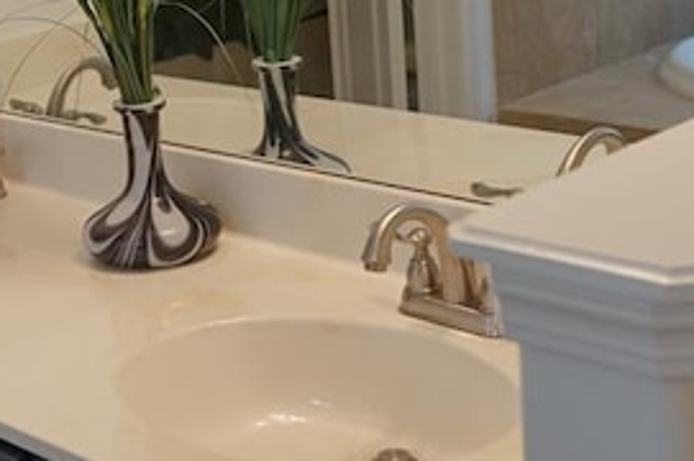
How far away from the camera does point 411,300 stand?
1799 millimetres

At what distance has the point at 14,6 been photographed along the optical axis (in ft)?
8.08

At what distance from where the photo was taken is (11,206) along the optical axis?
2358mm

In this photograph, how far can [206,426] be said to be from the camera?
179cm

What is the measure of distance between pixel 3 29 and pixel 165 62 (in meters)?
0.49

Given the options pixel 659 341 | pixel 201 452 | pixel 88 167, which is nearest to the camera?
pixel 659 341

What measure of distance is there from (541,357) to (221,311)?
87cm

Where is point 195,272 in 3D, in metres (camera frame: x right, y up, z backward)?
(-0.18, -0.05, -2.01)

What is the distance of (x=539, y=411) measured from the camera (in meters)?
1.05

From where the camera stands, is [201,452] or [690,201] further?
[201,452]

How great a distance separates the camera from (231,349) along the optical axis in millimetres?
1830

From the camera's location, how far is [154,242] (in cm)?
202

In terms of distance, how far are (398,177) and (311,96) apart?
6.7 inches

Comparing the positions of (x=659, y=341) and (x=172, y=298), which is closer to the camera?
(x=659, y=341)

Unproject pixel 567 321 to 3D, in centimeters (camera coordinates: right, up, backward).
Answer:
(13, -5, -101)

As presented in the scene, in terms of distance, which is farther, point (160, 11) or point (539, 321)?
point (160, 11)

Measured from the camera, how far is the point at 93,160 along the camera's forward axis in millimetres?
2319

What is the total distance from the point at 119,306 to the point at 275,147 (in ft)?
1.00

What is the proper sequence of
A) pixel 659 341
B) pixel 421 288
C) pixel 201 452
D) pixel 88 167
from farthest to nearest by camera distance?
pixel 88 167 > pixel 421 288 > pixel 201 452 > pixel 659 341

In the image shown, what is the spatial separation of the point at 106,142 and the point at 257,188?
305 mm

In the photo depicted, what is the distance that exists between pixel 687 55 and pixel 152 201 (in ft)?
2.19

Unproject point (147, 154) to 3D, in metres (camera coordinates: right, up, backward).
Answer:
(-0.24, 0.09, -2.03)

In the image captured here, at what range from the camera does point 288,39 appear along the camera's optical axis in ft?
6.67
